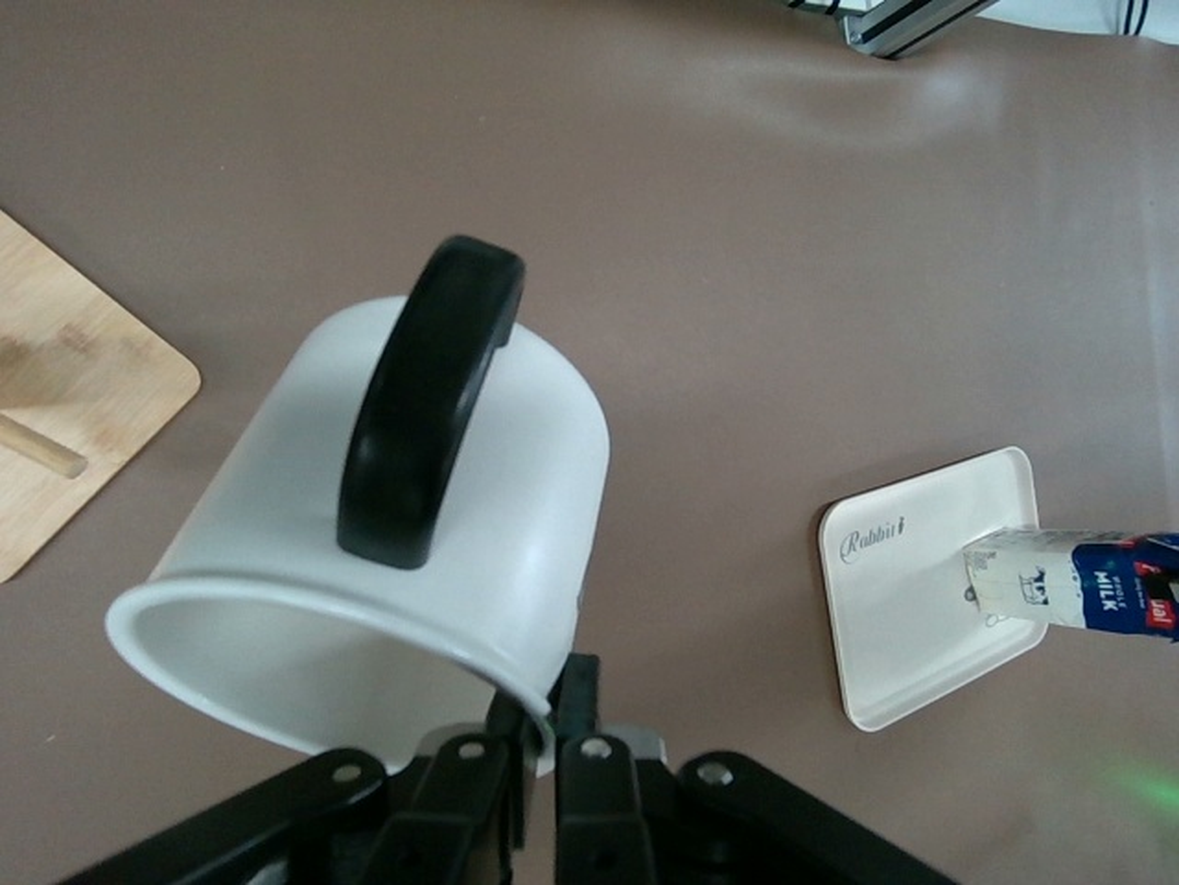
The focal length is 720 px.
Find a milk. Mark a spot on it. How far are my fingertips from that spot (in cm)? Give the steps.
Where the fingertips would meet: pixel (550, 720), depth ≈ 16.4 cm
Milk: pixel (1087, 589), depth ≈ 62.5 cm
Ahead = object depth − fingertip depth = 62.5 − 16.4 = 46.1 cm
Right of the fingertips ≈ 44.5 cm
Down from the fingertips ≈ 6.0 cm
Straight-line distance = √(ahead² + right² + down²) = √(46.1² + 44.5² + 6.0²) = 64.4 cm
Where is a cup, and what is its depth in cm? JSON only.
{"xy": [395, 535], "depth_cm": 11.6}
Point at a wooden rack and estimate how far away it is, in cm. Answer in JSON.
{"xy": [83, 413], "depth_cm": 39.8}
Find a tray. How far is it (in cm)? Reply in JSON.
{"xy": [905, 609], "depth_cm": 69.3}
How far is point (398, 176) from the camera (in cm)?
48.4
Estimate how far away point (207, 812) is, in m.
0.102
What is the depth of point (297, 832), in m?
0.099
